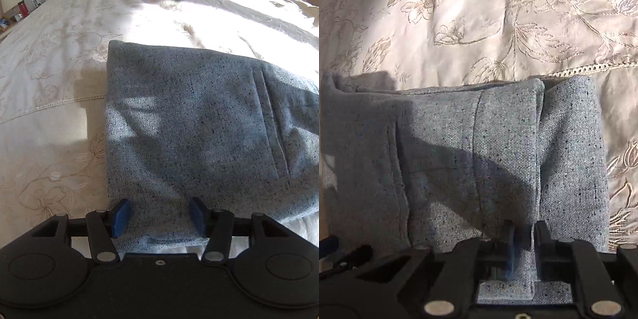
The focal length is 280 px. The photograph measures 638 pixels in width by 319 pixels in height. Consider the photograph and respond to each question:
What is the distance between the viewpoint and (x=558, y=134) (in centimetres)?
17.0

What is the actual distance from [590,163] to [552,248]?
3.28 inches

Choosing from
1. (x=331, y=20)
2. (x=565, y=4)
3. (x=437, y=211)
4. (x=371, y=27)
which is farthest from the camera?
(x=331, y=20)

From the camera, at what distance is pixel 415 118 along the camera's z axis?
7.85 inches

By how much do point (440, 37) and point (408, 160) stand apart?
0.178m

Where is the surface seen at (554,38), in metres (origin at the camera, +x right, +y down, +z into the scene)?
(0.067, -0.113, 0.242)

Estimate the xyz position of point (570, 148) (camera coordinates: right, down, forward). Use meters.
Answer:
(0.056, -0.007, 0.168)

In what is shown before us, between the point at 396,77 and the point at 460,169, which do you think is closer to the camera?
the point at 460,169

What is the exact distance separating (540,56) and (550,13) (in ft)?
0.181

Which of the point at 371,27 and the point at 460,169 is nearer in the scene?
the point at 460,169

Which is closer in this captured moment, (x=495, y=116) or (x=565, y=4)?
(x=495, y=116)

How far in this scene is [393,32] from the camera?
14.02 inches

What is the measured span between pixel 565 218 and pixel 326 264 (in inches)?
11.61

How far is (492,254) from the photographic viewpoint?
9.7 centimetres

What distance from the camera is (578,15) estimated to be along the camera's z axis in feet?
0.780

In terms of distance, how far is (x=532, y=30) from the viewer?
10.00 inches

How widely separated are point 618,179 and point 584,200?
44 millimetres

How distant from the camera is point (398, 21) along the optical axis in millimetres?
361

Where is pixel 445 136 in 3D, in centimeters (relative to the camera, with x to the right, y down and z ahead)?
(-2.2, -1.5, 18.7)

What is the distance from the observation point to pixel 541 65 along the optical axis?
0.240 m

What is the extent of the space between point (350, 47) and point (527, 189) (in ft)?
1.299

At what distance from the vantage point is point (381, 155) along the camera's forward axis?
21.3cm

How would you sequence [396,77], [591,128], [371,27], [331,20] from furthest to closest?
[331,20] > [371,27] > [396,77] > [591,128]
